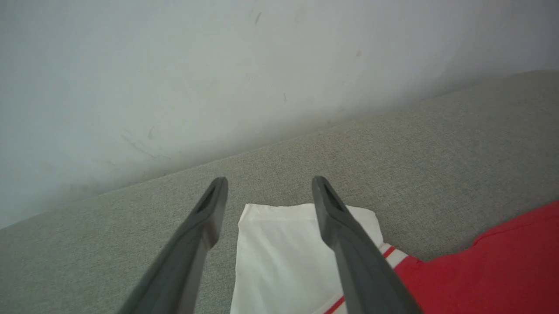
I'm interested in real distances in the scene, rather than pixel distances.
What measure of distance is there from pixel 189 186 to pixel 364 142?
24.7 cm

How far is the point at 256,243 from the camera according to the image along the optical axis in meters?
0.22

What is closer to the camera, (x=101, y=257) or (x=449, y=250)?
(x=449, y=250)

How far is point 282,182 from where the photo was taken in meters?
0.27

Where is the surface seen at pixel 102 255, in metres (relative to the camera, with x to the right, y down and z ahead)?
(-0.189, 0.113, 0.226)

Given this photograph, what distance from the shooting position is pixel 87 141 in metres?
0.34

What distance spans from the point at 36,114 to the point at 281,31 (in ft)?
1.19

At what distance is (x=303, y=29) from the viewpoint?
0.29m

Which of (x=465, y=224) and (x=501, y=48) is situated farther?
(x=501, y=48)

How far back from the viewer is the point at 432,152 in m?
0.28

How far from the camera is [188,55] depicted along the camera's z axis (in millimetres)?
281

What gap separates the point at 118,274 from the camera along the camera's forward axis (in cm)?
21.0

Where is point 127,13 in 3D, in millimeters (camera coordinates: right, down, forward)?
(-165, -152, 228)

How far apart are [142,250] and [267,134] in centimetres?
28.0

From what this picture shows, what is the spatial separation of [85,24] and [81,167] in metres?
0.28

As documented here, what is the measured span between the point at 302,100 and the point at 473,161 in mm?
259

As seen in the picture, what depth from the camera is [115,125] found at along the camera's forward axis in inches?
13.26

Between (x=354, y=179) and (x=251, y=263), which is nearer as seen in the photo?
(x=251, y=263)

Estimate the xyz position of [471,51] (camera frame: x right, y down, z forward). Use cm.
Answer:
(36.5, -18.8, 38.9)

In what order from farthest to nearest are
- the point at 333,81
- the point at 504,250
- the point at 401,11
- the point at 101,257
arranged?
the point at 333,81
the point at 401,11
the point at 101,257
the point at 504,250

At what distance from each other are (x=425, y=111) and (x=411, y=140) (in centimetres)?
8.7

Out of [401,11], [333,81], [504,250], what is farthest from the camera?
[333,81]

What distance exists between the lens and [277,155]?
1.009 ft
